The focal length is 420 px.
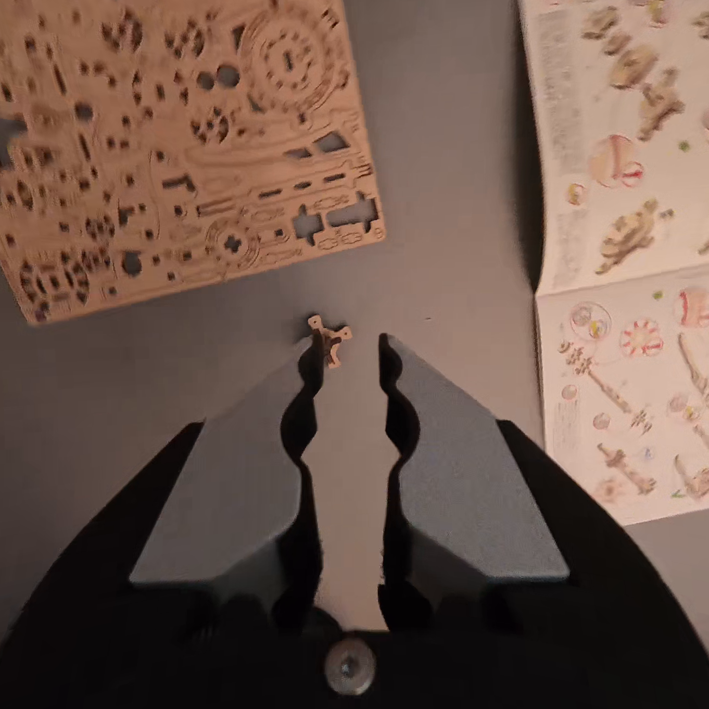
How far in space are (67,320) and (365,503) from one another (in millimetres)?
184

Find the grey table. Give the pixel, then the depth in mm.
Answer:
[442, 145], 204 mm

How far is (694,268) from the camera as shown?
224 millimetres

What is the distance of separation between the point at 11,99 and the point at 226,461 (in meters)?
0.207

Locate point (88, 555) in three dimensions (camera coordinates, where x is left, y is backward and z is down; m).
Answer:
(0.043, -0.066, 0.032)

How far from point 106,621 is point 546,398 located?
22.8 cm

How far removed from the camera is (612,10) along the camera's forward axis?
0.191 m

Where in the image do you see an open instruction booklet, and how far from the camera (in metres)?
[669, 199], 0.200 metres

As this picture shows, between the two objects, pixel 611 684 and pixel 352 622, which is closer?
pixel 611 684

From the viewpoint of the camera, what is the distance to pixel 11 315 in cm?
20.6

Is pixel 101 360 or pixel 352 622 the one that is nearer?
pixel 101 360

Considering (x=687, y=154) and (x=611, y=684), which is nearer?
(x=611, y=684)

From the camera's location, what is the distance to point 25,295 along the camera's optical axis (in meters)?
0.204

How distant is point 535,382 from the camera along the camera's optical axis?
0.235 meters

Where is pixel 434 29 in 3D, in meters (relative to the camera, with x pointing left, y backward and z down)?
(-0.035, -0.193, -0.144)

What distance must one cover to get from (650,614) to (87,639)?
0.255ft

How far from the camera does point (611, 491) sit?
251 mm

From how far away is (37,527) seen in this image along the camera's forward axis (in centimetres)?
23.0

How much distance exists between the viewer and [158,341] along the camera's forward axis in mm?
214
